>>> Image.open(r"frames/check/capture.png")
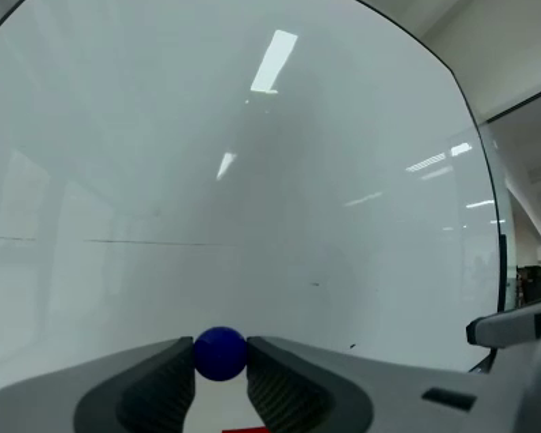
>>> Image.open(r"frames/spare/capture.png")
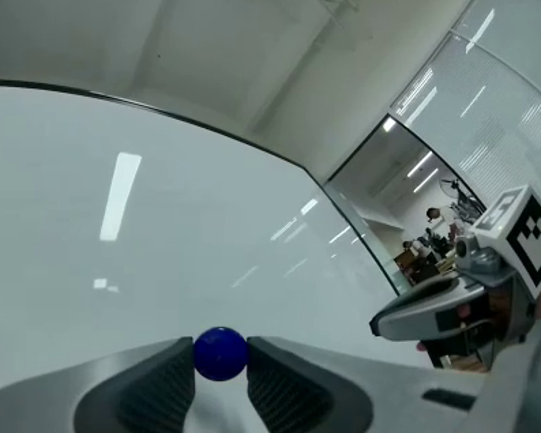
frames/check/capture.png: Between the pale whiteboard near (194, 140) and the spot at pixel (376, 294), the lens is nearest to the pale whiteboard near (194, 140).
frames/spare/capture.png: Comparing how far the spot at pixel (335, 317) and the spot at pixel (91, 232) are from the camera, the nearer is the spot at pixel (91, 232).
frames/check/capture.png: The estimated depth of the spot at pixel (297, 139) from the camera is 21.2 cm.
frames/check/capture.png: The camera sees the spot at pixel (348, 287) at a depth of 20.1 cm.
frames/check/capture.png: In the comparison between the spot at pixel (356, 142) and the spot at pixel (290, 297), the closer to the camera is the spot at pixel (290, 297).
